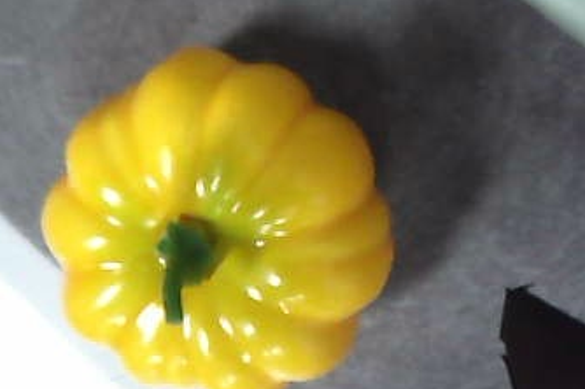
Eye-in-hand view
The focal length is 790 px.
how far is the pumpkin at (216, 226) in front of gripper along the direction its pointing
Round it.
Approx. 2 in

